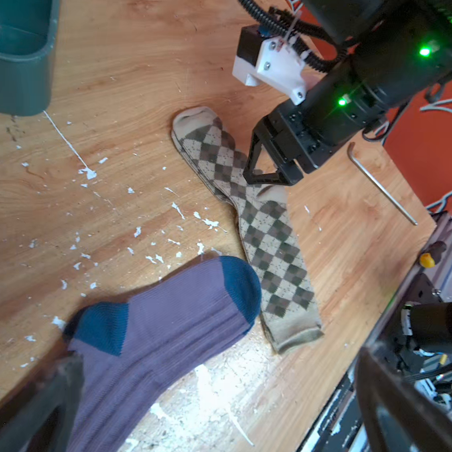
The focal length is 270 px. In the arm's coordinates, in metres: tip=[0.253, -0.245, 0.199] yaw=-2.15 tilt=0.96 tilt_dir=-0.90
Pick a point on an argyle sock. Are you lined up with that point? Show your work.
Argyle sock: pixel (204, 144)
Going straight down, the gripper lands at: (129, 351)
Gap right in the image: about 0.067 m
Gap up in the image: about 0.228 m
Image right, in the arm's axes = (cos(yaw), sin(yaw)) = (cos(-2.15), sin(-2.15)) = (-0.547, -0.837)
Image up, in the arm's axes = (-sin(yaw), cos(yaw)) = (0.837, -0.547)
Move = gap right * image right + gap up * image up = 0.067 * (-0.547, -0.837) + 0.228 * (0.837, -0.547) = (0.154, -0.181) m
New position = tip + move = (0.253, -0.245) + (0.154, -0.181) = (0.407, -0.426) m
Length of the move = sqrt(0.154^2 + (-0.181)^2) = 0.238 m
Lined up (within 0.02 m)? 0.238 >= 0.02, so no
